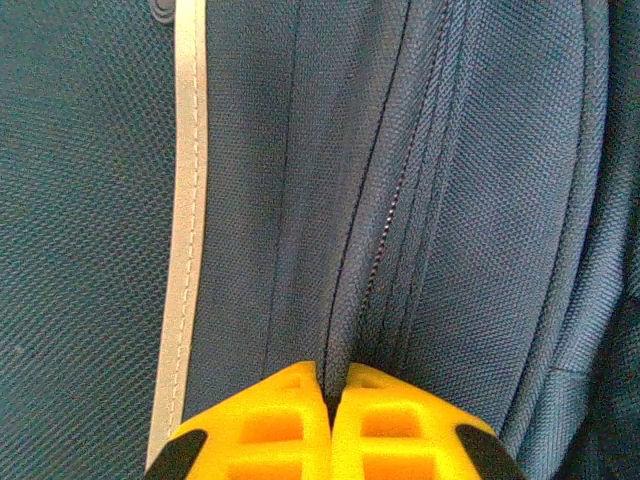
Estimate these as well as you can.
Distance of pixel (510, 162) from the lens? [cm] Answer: Around 8.6 cm.
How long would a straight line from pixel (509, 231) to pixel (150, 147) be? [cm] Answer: Around 10.7 cm.
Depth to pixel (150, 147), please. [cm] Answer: Around 12.4 cm.
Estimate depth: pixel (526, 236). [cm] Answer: Around 8.5 cm.
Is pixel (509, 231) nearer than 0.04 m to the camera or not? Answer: No.
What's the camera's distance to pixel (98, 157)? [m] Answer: Around 0.124 m.
